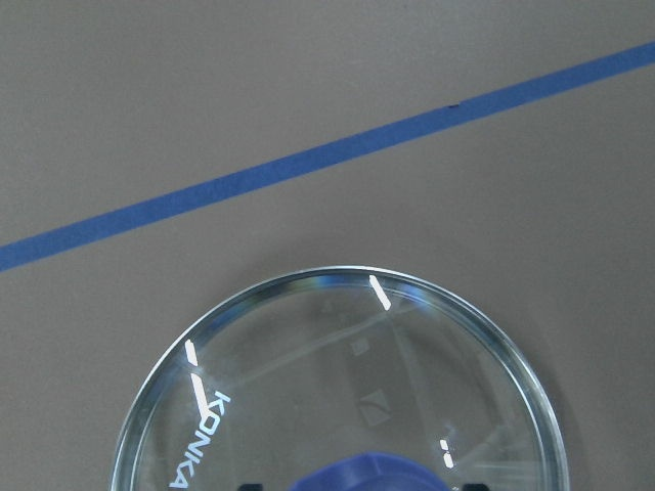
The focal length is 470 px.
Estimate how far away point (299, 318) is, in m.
0.20
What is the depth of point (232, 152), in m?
0.21
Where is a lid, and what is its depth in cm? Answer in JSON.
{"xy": [344, 377], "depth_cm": 20.0}
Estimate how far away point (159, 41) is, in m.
0.21
